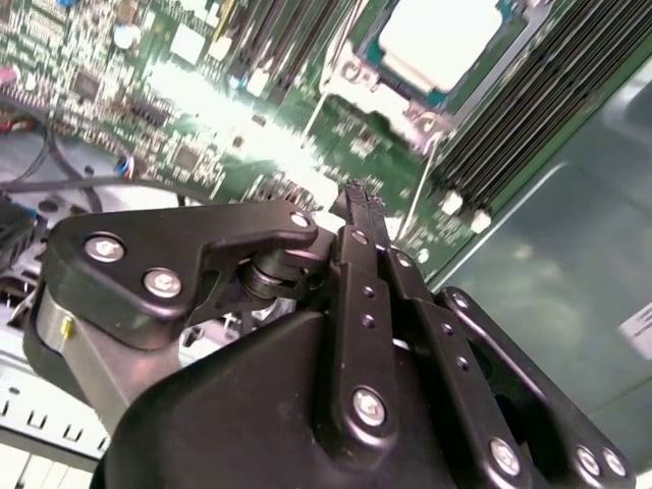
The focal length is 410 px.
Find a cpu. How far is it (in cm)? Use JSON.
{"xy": [445, 35], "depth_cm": 17.9}
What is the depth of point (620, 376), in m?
0.27
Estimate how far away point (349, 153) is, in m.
0.22
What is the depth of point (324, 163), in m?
0.22
